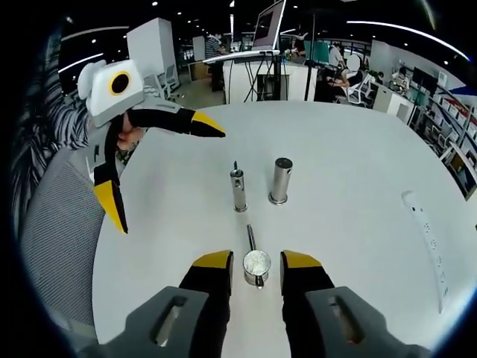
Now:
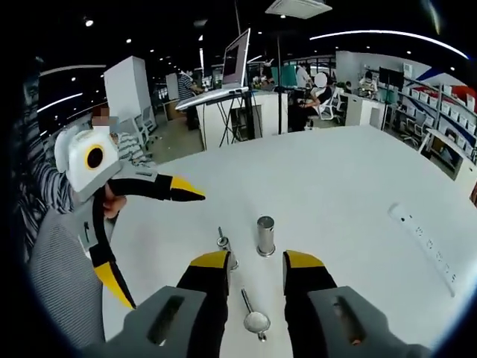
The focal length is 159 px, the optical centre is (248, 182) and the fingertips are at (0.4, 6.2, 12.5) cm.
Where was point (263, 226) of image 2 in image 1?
[281, 166]
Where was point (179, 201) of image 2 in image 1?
[199, 136]
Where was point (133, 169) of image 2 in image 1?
[156, 102]
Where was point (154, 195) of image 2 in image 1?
[173, 128]
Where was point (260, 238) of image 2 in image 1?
[274, 184]
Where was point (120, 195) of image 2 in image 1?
[138, 126]
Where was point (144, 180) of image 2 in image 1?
[165, 111]
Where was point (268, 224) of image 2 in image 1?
[286, 165]
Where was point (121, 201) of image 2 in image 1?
[137, 132]
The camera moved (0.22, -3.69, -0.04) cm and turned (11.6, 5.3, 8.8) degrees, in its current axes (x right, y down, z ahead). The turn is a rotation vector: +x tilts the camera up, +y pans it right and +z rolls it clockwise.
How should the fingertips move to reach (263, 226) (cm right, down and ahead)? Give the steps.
In image 1: (281, 166)
Lens distortion: too large to triangulate
Depth ≈ 17.3 cm
Right of the camera = (x - centre x) × depth / focal length = (263 - 248) × 17.3 / 159 = 1.6 cm
Down from the camera = (y - centre y) × depth / focal length = (226 - 182) × 17.3 / 159 = 4.8 cm
Offset = (right, down, depth) - fingertips = (1.6, 4.8, 17.3) - (0.4, 6.2, 12.5) = (1.2, -1.4, 4.8) cm
Would closing now pinch that exact spot? no
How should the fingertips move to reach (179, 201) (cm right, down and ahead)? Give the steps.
In image 1: (199, 136)
Lens distortion: too large to triangulate
Depth ≈ 19.2 cm
Right of the camera ≈ -8.9 cm
Down from the camera ≈ 2.4 cm
Offset = (right, down, depth) - fingertips = (-8.9, 2.4, 19.2) - (0.4, 6.2, 12.5) = (-9.3, -3.8, 6.7) cm
Would closing now pinch that exact spot? no
